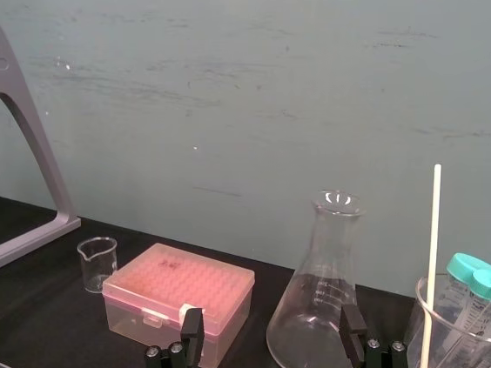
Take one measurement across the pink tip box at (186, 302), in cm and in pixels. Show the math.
Actual size ~ 12.6 cm
Edge pixels: (114, 273), (241, 325)
Size in the image = sqrt((241 - 114)**2 + (325 - 273)**2) = 137 px
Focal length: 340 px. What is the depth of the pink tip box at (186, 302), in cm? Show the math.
Distance = focal length * actual size / size in the image = 340 * 12.6 / 137 = 31.3 cm
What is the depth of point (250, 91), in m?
0.64
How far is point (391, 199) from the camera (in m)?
0.63
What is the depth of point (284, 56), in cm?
60.0
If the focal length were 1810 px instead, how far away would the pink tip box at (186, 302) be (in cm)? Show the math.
Distance = focal length * actual size / size in the image = 1810 * 12.6 / 137 = 166.5 cm
